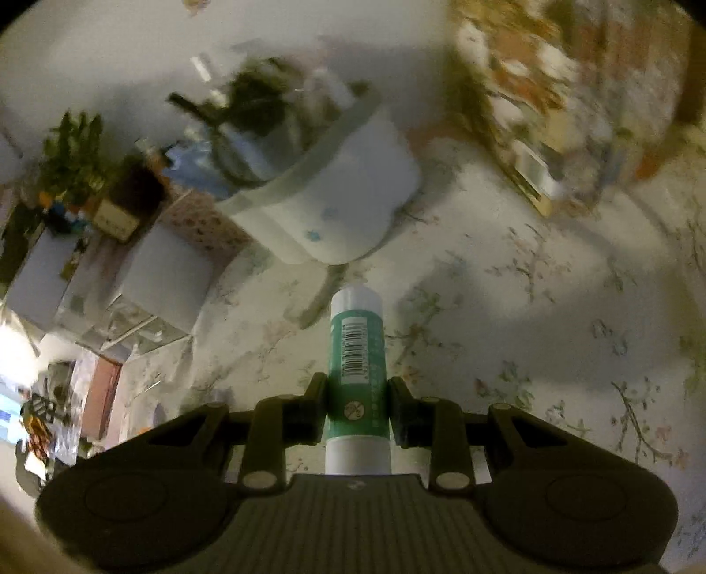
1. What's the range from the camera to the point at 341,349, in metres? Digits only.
0.139
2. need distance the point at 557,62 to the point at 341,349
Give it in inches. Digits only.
6.7
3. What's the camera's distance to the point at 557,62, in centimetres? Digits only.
9.8
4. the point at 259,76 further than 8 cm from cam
Yes
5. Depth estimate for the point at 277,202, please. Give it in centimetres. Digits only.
19.1
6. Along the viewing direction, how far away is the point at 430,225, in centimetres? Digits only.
22.1
